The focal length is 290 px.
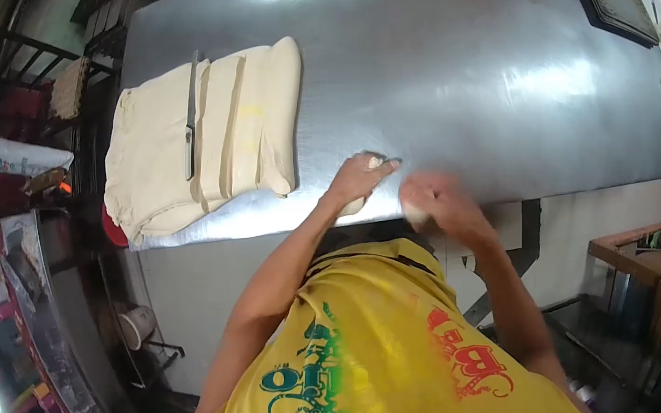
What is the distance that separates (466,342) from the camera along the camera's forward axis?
21.4cm

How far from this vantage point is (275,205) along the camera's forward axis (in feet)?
1.95

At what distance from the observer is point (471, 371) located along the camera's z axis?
0.18 m

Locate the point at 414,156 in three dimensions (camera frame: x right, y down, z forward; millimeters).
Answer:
(172, -105, 567)

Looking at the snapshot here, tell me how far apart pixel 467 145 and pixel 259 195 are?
1.507 feet

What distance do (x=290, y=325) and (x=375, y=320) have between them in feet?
0.32

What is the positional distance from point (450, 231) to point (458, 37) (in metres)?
0.51

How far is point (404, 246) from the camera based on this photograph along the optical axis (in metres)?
0.54

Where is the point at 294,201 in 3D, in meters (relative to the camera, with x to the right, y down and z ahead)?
(-0.074, -0.011, 0.591)

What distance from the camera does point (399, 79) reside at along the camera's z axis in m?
0.56

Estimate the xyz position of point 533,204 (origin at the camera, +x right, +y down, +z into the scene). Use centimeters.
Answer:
(116.5, -1.6, 134.4)

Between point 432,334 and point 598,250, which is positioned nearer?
point 432,334

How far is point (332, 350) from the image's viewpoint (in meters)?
0.23

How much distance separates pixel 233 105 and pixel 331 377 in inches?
21.27

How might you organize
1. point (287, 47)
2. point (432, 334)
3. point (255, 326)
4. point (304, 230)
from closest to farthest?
point (432, 334)
point (255, 326)
point (304, 230)
point (287, 47)

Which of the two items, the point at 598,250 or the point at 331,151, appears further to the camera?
the point at 598,250

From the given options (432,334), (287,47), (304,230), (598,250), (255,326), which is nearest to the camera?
(432,334)

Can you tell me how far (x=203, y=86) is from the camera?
550 mm

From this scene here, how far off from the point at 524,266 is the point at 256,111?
1611mm

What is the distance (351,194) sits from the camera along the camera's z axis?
0.46 meters

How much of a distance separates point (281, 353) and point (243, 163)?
412 millimetres

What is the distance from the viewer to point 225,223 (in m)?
0.60
